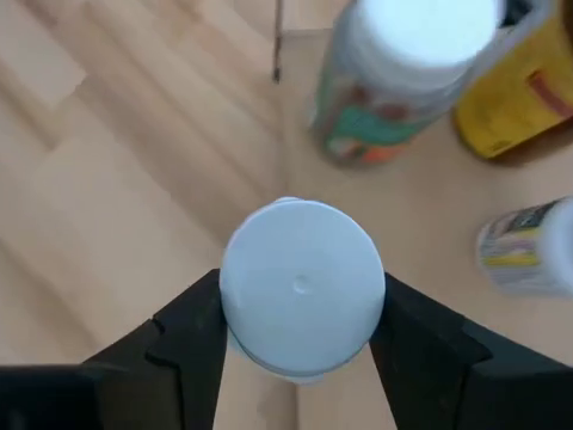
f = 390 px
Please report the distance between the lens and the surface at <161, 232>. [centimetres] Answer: About 28.1 centimetres.
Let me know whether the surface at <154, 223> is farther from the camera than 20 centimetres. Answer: Yes.
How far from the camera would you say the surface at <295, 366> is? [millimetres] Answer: About 87 millimetres.
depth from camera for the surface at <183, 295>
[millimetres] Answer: About 85 millimetres.
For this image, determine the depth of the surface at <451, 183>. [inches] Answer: About 9.9 inches.
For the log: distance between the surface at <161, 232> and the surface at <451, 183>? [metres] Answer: About 0.202 metres.
